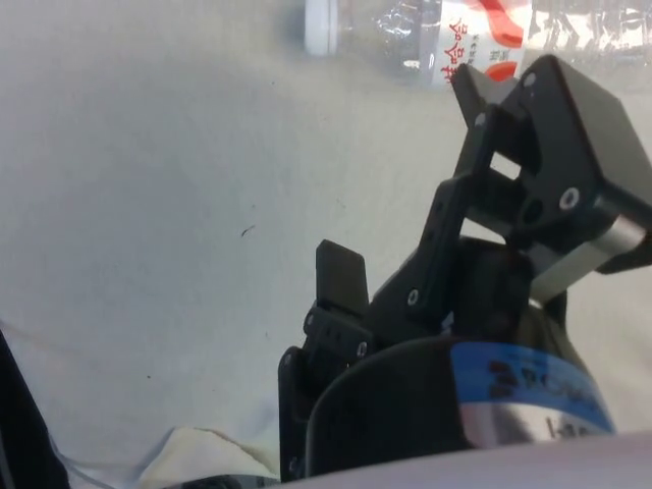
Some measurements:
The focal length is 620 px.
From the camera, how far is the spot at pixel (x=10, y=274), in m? The estimated depth of the spot at pixel (x=10, y=274) from the camera is 0.519 metres.
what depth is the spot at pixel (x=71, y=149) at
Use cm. From the lens, the spot at pixel (x=71, y=149) is about 44.2 centimetres away.
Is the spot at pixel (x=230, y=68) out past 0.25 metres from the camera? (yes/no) yes
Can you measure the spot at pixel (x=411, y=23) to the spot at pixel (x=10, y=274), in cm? distance from the spot at pixel (x=411, y=23) to the spot at pixel (x=10, y=274) is roughly 38.5 centimetres
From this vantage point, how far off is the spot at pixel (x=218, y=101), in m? The range from the camera to the spot at pixel (x=218, y=101) is 0.422 metres.
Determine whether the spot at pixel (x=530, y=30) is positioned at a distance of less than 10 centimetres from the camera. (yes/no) no
